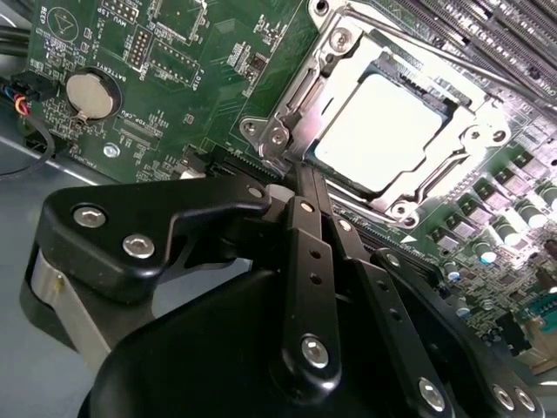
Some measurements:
The distance separating the round coin battery @ (91, 95) and point (489, 181) is roughly 0.184 m.
Relative to the camera, the round coin battery @ (91, 95) sits at a depth of 0.146 m.
Judging by eye, the cpu @ (387, 131) is 0.144 m from the camera.
Measured point to point, point (497, 18) and the cpu @ (387, 131) are 0.053 m apart.
The camera sees point (453, 329) at a depth of 0.093 m.
Along the camera's viewing axis, point (454, 205) is 0.171 m out.
Between point (497, 18) and point (450, 203), the one that comes first in depth is point (497, 18).
The straight-line distance between point (92, 16) and point (450, 203) is 0.178 m.
